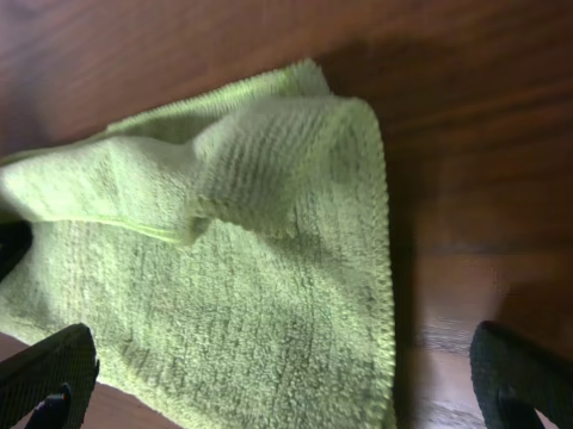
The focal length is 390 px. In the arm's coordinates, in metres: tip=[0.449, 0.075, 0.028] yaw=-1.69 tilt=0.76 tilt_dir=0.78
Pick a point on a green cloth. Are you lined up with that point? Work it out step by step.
Green cloth: pixel (207, 212)
Spot straight below the gripper: (336, 326)
Error right in the image ~ -0.022 m
Error up in the image ~ 0.036 m
Image right, in the arm's axes = (cos(yaw), sin(yaw)) = (cos(-1.69), sin(-1.69)) = (-0.119, -0.993)
Image up, in the arm's axes = (-sin(yaw), cos(yaw)) = (0.993, -0.119)
Move = error right * image right + error up * image up = -0.022 * (-0.119, -0.993) + 0.036 * (0.993, -0.119) = (0.038, 0.018) m
Goal = tip + move = (0.449, 0.075) + (0.038, 0.018) = (0.487, 0.093) m
Distance to move = sqrt(0.038**2 + 0.018**2) = 0.042 m
Lined up (within 0.02 m)? 0.042 >= 0.02, so no
